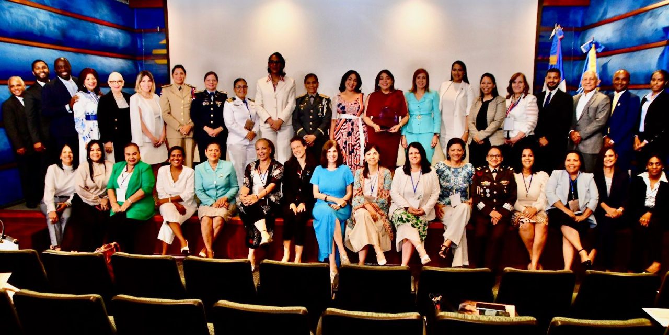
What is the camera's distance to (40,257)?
3.95 meters

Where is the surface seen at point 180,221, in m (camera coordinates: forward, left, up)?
(4.45, 1.44, -0.50)

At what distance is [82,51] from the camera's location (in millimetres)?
6438

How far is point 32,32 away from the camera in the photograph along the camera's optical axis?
18.5 feet

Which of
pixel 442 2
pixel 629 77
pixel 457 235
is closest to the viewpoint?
pixel 457 235

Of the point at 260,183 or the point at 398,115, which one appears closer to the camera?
the point at 260,183

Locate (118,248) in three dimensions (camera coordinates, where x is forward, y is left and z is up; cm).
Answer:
(422, 191, -72)

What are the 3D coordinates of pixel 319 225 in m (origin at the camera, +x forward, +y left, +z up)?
(4.24, 0.13, -0.51)

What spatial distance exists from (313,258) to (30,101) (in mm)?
3529

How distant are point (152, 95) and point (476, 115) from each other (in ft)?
11.9

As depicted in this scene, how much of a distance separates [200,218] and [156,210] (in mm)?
618

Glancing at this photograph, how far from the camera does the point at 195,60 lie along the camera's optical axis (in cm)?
702

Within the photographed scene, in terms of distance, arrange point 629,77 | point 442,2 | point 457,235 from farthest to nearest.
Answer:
point 442,2 → point 629,77 → point 457,235

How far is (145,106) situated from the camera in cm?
528

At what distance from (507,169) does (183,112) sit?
363cm

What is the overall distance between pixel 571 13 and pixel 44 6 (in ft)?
22.5

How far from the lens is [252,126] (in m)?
5.62

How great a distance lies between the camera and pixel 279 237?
14.6ft

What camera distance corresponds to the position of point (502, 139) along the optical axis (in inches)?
203

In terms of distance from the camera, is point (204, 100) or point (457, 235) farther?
point (204, 100)

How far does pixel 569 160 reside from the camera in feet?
13.9

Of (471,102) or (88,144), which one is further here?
(471,102)

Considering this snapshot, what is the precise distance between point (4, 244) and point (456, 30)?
5.76m
